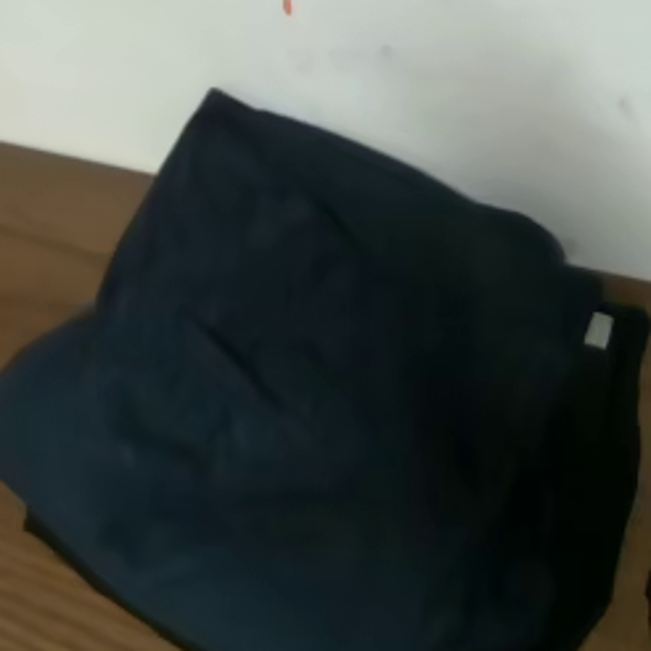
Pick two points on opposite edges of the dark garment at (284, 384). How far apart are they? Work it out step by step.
Real size ≈ 29.4 cm
Edges: (108, 265), (604, 600)
Size in the image = √((604 − 108)² + (600 − 265)²) = 599 px
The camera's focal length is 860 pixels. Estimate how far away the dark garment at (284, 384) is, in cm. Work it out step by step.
Distance = focal length × real size ÷ size in the image = 860 × 29.4 ÷ 599 = 42.2 cm
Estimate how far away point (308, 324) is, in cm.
44.9
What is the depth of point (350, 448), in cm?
41.0
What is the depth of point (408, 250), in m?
0.458
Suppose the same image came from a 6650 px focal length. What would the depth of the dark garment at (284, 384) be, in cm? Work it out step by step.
Distance = focal length × real size ÷ size in the image = 6650 × 29.4 ÷ 599 = 326.4 cm
